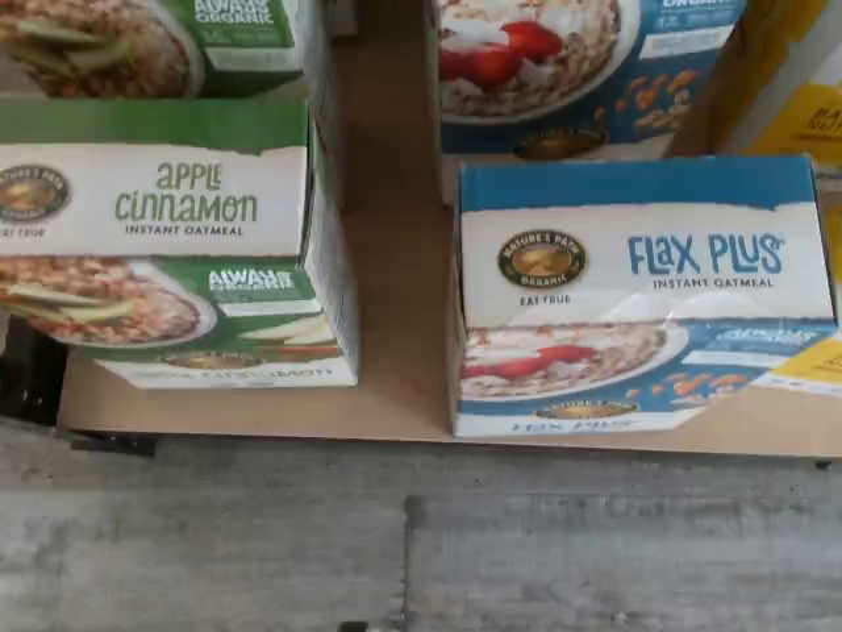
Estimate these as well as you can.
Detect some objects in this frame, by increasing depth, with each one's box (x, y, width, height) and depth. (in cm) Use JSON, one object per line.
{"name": "blue oatmeal box", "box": [450, 157, 387, 280], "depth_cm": 26.3}
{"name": "green oatmeal box", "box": [0, 100, 359, 288], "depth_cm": 27.1}
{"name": "green oatmeal box", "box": [0, 0, 345, 194], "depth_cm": 33.6}
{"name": "blue oatmeal box", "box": [430, 0, 316, 204], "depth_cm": 35.4}
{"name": "yellow box", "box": [708, 0, 134, 166], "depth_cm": 40.3}

